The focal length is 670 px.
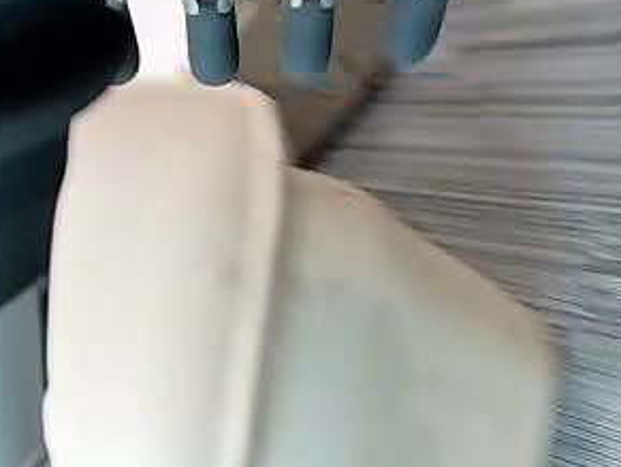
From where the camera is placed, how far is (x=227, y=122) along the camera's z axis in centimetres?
32.2

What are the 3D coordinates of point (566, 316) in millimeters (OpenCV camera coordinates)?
(225, 74, 671)

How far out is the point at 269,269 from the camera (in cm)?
32.4

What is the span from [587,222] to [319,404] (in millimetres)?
419

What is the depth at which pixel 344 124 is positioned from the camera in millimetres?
835

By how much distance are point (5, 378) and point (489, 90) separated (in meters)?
0.721

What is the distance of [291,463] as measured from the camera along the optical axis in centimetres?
35.0

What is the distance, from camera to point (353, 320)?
373mm

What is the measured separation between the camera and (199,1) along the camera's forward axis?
15.1 cm

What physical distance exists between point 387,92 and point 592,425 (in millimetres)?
404

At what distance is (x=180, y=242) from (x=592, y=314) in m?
0.469

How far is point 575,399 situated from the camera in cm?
64.8

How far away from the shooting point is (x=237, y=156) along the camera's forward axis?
0.316 metres

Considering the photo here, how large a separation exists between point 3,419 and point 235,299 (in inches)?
8.22

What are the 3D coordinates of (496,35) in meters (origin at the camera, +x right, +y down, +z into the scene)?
(0.196, -0.216, 0.775)

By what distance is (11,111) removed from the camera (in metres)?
0.059

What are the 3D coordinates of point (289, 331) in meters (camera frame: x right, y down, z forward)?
(-0.011, 0.049, 0.342)
